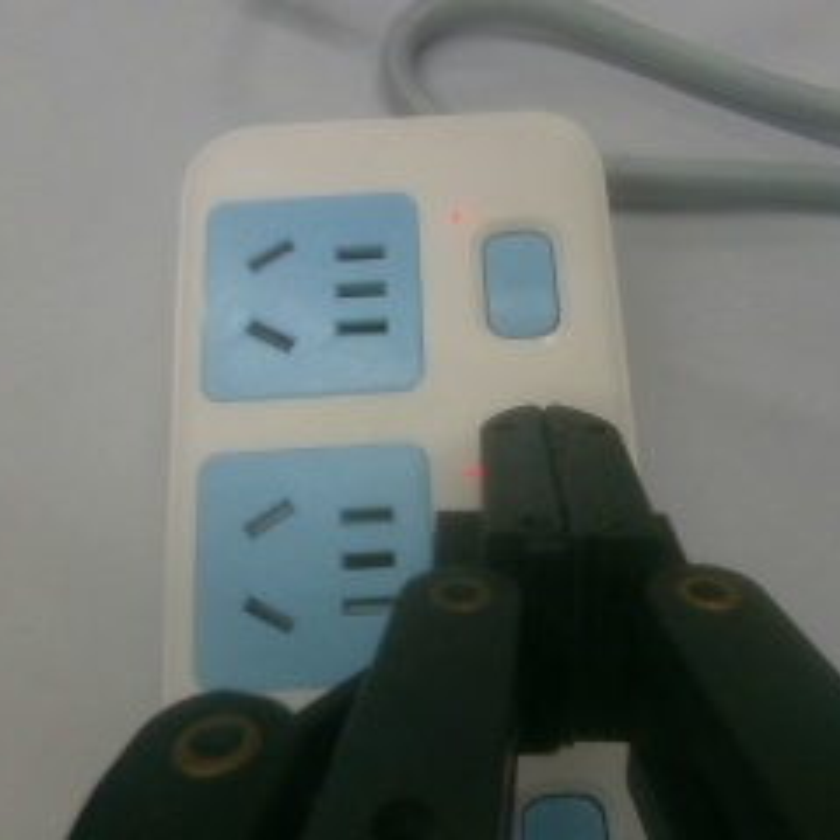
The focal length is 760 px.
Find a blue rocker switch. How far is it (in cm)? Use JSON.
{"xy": [519, 281], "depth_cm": 12.1}
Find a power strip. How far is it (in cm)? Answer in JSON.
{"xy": [313, 404], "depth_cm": 11.5}
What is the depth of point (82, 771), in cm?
13.0
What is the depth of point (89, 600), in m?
0.14
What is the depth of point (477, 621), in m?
0.07
